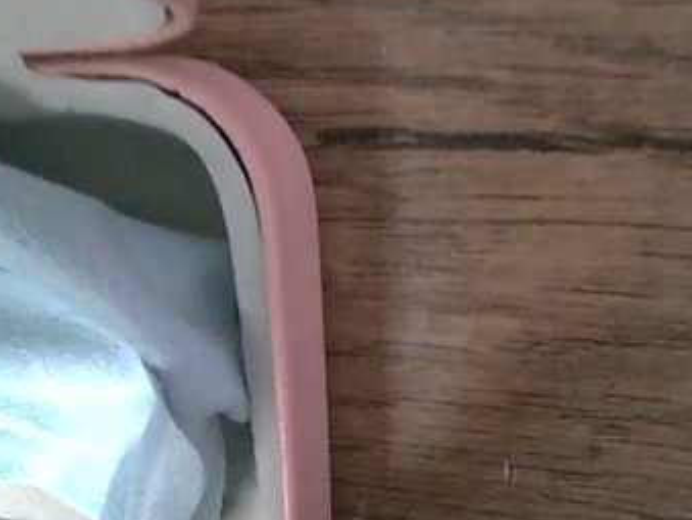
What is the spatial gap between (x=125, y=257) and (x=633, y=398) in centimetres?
5.3

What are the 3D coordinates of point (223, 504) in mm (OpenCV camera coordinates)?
(-14, 28, 89)

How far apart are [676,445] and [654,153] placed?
0.030 metres

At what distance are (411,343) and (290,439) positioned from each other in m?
0.018

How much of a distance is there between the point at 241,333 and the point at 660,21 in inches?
1.91

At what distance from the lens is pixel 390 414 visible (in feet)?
0.292

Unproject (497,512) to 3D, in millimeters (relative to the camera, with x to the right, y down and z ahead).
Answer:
(17, 29, 88)

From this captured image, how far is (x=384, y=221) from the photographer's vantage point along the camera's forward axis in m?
0.084

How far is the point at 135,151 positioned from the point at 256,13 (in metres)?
0.019

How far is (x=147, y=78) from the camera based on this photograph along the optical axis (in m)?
0.077

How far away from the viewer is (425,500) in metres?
0.090

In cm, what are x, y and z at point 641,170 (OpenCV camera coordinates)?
(2.8, -0.8, 7.6)

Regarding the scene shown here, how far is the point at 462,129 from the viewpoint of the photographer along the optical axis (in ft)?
0.262

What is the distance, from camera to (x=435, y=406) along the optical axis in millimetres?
87

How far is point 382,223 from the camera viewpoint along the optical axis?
0.276ft

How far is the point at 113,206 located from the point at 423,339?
37mm

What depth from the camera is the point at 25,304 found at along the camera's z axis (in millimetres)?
83

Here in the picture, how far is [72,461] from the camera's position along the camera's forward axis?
9.2 centimetres
